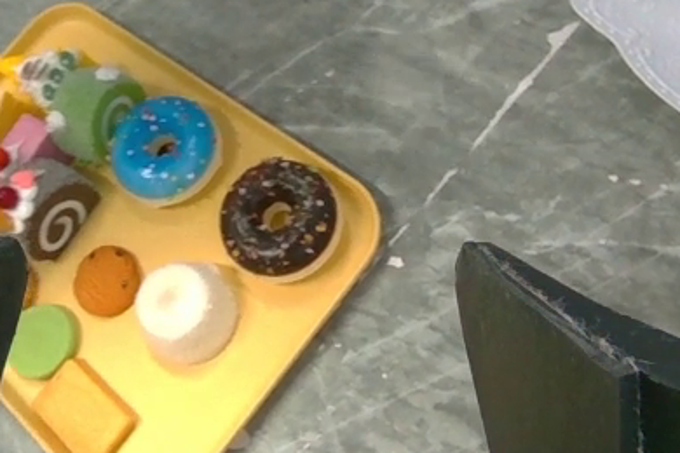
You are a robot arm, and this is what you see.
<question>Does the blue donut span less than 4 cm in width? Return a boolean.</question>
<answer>false</answer>
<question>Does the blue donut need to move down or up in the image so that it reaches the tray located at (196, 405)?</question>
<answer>down</answer>
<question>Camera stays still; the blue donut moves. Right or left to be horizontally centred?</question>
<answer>right</answer>
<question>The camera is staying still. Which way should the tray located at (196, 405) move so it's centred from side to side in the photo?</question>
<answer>right</answer>
